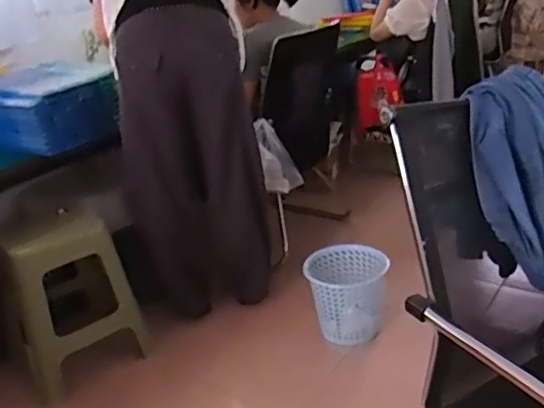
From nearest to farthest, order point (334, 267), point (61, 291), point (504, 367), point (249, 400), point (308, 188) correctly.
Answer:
1. point (504, 367)
2. point (249, 400)
3. point (334, 267)
4. point (61, 291)
5. point (308, 188)

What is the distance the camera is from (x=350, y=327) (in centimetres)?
182.4

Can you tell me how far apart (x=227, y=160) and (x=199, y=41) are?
1.284 feet

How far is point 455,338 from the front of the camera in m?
0.84

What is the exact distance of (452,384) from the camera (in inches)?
38.25

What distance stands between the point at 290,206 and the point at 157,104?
40.79 inches

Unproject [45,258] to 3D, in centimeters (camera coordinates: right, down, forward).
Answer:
(-66.6, 16.1, 178.1)

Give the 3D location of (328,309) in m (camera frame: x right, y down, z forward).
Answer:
(0.175, 0.327, 1.839)

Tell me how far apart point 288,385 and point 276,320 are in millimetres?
327

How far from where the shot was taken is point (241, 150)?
6.294 ft

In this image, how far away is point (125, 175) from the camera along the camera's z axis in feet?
6.77

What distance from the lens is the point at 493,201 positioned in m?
0.93

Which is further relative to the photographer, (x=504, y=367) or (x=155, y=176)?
(x=155, y=176)

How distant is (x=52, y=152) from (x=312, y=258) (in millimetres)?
913

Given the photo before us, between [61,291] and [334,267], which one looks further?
[61,291]

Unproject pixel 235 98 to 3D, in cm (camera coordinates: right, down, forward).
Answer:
(-11.4, -33.1, 187.3)

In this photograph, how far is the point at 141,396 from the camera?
5.704 ft

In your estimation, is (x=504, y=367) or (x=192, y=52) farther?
(x=192, y=52)

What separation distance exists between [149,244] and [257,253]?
1.323 feet

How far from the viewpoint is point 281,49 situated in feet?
6.85

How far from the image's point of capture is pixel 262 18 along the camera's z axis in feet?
7.29

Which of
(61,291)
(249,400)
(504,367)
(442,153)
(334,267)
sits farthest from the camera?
(61,291)

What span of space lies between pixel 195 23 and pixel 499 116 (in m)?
1.08
